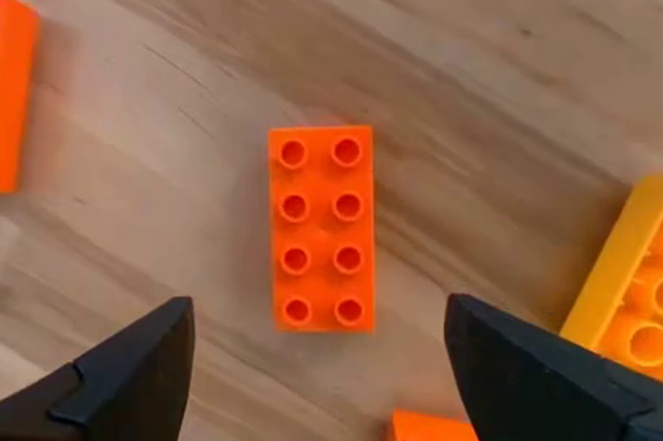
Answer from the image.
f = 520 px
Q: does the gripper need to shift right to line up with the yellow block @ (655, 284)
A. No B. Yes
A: B
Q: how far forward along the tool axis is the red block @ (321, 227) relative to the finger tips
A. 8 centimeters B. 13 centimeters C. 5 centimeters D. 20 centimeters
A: C
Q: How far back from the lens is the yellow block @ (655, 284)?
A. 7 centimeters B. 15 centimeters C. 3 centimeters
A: B
